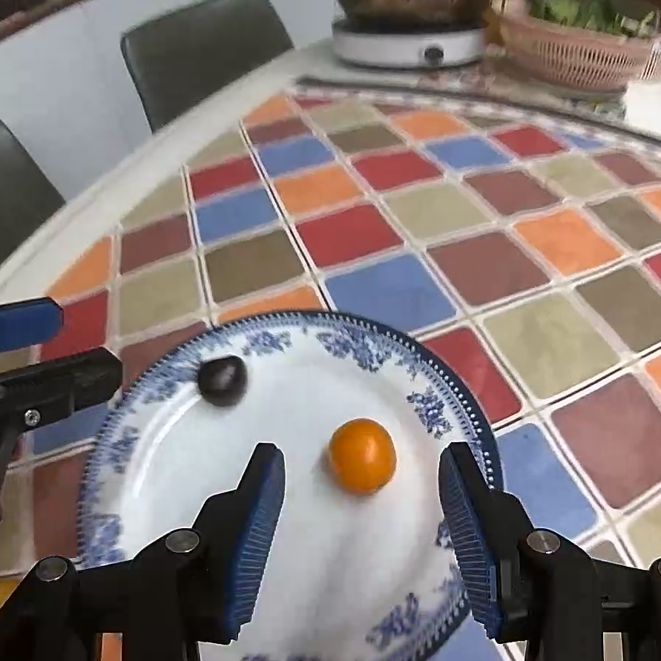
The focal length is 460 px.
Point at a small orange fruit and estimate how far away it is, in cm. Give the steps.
Location: (363, 456)
Opposite edges: (347, 422), (377, 491)
Apparent size = √((377 - 347)² + (491 - 422)²) = 75 px
Real size ≈ 3.4 cm
Depth = focal length · real size / apparent size = 460 · 3.4 / 75 = 20.9 cm
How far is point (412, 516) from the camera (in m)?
0.198
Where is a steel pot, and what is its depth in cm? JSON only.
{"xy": [411, 18], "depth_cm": 52.7}
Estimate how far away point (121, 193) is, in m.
0.429
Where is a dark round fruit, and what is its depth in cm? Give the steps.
Location: (223, 378)
Opposite edges: (217, 358), (229, 406)
Apparent size = √((229 - 217)² + (406 - 358)²) = 49 px
Real size ≈ 2.6 cm
Depth = focal length · real size / apparent size = 460 · 2.6 / 49 = 24.4 cm
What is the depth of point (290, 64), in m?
0.654
